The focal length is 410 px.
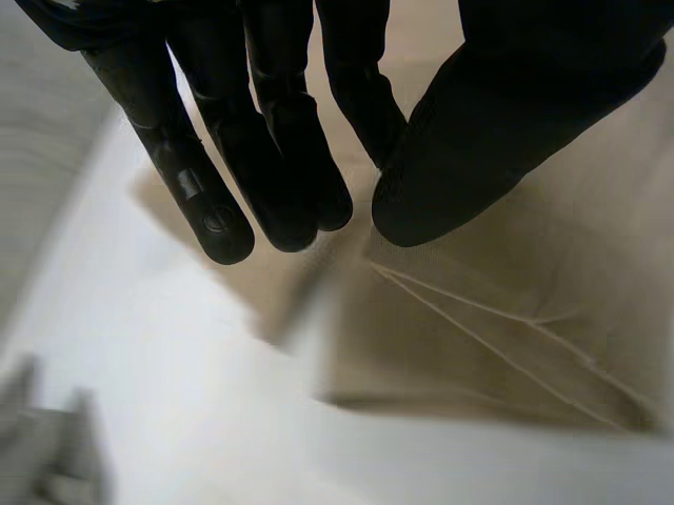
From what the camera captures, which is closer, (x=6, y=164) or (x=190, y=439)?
(x=190, y=439)

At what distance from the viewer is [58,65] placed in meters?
0.647

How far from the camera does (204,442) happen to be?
297 mm

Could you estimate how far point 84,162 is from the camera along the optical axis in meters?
0.690

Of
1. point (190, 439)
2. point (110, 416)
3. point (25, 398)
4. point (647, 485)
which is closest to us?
point (647, 485)

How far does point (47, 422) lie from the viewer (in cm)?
41.9

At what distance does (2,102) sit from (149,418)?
0.559 metres

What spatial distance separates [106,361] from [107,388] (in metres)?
0.033

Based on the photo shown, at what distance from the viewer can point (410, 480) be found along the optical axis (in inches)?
8.41

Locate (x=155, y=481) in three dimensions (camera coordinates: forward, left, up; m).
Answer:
(0.306, 0.136, -0.168)

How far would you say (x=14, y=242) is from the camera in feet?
2.069

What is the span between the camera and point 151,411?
34.3cm

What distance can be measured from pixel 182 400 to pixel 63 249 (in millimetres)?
459

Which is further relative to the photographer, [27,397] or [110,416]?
[27,397]

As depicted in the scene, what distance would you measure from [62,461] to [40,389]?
0.151 meters

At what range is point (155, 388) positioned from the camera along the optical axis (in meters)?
0.353

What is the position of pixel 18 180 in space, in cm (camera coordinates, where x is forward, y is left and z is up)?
(62.6, 48.8, 11.6)

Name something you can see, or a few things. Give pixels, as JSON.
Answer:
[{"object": "shorts", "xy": [506, 315]}]
